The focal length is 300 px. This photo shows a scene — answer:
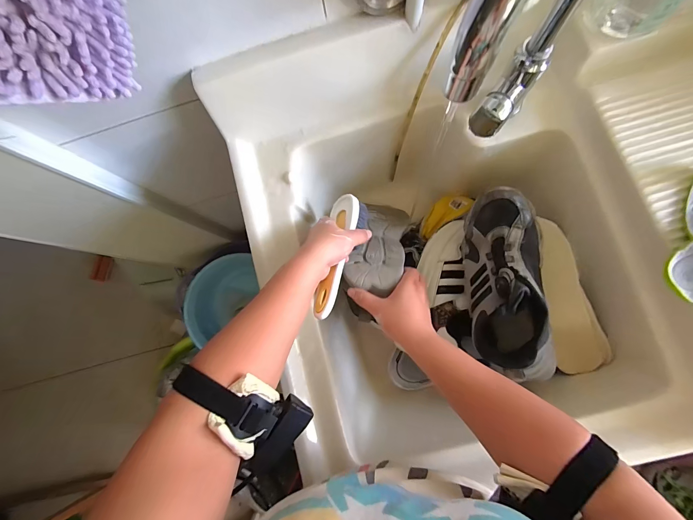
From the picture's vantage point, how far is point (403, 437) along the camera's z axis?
43.8 cm

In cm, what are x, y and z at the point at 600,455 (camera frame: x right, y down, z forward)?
(19.7, 15.2, 23.7)

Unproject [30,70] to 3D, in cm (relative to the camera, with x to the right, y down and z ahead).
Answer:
(-23.3, -14.0, 22.5)

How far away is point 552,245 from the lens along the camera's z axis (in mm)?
439

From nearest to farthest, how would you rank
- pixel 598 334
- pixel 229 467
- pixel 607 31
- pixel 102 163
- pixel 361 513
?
1. pixel 361 513
2. pixel 229 467
3. pixel 607 31
4. pixel 598 334
5. pixel 102 163

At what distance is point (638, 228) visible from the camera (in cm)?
36.7

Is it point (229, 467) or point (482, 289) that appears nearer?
point (229, 467)

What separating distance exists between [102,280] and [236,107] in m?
1.241

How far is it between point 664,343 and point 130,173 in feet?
2.822

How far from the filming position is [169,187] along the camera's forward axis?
0.655 meters

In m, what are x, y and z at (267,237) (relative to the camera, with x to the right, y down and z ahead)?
(-0.110, -0.031, 0.428)

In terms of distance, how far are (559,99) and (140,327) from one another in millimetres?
1825

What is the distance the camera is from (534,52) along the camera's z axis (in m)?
0.339

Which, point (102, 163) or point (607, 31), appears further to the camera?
point (102, 163)

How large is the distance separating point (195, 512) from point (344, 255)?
265 millimetres

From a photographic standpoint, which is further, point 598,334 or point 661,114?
point 598,334

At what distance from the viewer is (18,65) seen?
0.220 m

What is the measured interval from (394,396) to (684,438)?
368mm

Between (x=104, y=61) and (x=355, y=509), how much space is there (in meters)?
0.404

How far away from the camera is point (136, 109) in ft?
1.578

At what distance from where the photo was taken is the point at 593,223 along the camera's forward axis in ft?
1.374

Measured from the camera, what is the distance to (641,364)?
39.9 cm

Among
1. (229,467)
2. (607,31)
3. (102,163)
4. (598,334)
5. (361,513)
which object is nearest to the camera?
(361,513)
